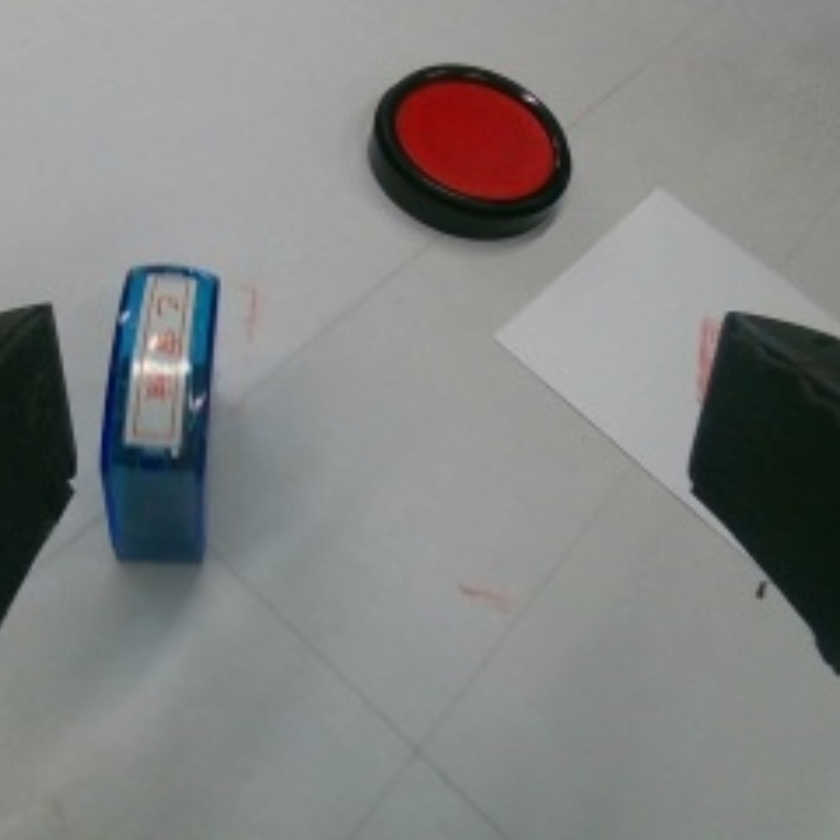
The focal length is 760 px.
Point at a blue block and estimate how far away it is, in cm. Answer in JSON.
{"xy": [155, 428], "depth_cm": 14.5}
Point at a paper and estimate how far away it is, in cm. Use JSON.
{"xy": [614, 337], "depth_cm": 24.0}
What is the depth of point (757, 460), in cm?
8.6
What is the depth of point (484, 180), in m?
0.246
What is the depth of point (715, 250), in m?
0.267
